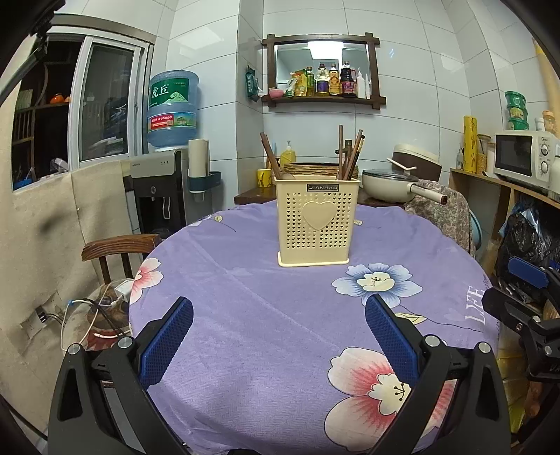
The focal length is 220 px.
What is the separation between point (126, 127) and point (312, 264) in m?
1.154

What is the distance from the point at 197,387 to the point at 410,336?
0.191 metres

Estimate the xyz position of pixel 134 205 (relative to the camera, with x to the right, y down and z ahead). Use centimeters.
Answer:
(-74.9, -15.4, 92.1)

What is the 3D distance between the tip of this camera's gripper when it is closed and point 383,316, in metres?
0.065

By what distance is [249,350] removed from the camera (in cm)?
20.9

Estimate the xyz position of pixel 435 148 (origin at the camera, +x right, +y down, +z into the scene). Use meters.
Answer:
(1.017, -0.567, 1.044)

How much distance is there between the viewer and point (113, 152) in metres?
0.790

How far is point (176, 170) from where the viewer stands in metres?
0.805

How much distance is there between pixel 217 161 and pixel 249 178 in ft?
0.702

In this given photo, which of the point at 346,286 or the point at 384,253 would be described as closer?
the point at 346,286

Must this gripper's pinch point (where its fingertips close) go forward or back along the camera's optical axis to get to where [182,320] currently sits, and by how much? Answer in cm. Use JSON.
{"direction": "back", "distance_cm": 3.6}

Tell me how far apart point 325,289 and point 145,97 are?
50.82 inches

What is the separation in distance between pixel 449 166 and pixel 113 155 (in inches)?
78.25

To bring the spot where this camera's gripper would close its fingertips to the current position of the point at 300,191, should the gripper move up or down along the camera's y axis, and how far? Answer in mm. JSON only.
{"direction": "up", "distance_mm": 104}

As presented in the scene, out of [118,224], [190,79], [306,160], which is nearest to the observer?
[190,79]

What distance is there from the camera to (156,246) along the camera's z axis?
1.579 ft

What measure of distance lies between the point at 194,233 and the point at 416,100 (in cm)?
146.6

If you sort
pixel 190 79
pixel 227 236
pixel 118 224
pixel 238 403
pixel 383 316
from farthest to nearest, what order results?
pixel 118 224
pixel 190 79
pixel 227 236
pixel 238 403
pixel 383 316

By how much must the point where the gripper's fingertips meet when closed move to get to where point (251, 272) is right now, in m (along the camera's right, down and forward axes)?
(-0.049, 0.030, 0.235)

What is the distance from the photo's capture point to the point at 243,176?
109.8cm

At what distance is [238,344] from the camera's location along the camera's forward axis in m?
0.218

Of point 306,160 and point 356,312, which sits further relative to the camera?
point 306,160

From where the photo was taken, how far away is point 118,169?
31.51 inches

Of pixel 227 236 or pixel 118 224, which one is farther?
pixel 118 224

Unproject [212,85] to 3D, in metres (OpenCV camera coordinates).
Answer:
(-0.353, -0.781, 0.883)

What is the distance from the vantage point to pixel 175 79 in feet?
2.295

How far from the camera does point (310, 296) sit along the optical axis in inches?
11.88
